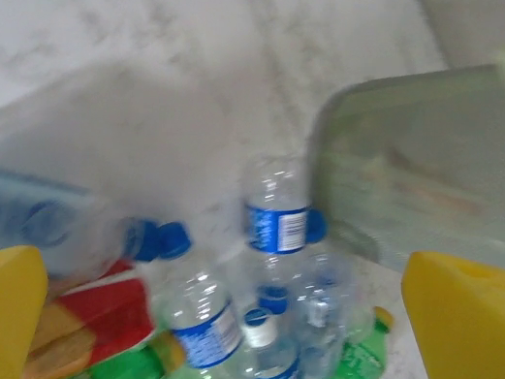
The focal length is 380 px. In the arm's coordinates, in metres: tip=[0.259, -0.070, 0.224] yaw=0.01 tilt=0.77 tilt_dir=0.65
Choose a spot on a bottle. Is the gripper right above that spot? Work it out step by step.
Bottle: pixel (198, 308)
Where the gripper would land: (37, 169)
Gap right in the picture ≈ 0.101 m
Gap up in the picture ≈ -0.112 m
Picture right, in the arm's axes = (cos(yaw), sin(yaw)) = (cos(0.01), sin(0.01)) = (1.000, 0.010)
Picture up, in the arm's axes = (-sin(yaw), cos(yaw)) = (-0.010, 1.000)
Move = gap right × picture right + gap up × picture up = 0.101 × (1.000, 0.010) + (-0.112) × (-0.010, 1.000) = (0.102, -0.111) m
Target = tip + move = (0.259, -0.070) + (0.102, -0.111) = (0.361, -0.181) m
Distance to move = √(0.102² + (-0.111)²) = 0.151 m
Lined up (within 0.02 m)? 0.151 ≥ 0.02, so no
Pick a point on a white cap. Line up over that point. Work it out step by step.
White cap: pixel (258, 321)
Where the gripper would land: (37, 169)
Gap right in the picture ≈ 0.174 m
Gap up in the picture ≈ -0.152 m
Picture right, in the arm's axes = (cos(yaw), sin(yaw)) = (cos(0.01), sin(0.01)) = (1.000, 0.010)
Picture up, in the arm's axes = (-sin(yaw), cos(yaw)) = (-0.010, 1.000)
Move = gap right × picture right + gap up × picture up = 0.174 × (1.000, 0.010) + (-0.152) × (-0.010, 1.000) = (0.176, -0.150) m
Target = tip + move = (0.259, -0.070) + (0.176, -0.150) = (0.435, -0.220) m
Distance to move = √(0.176² + (-0.150)²) = 0.231 m
Lined up before moving (within 0.02 m)? 0.231 ≥ 0.02, so no
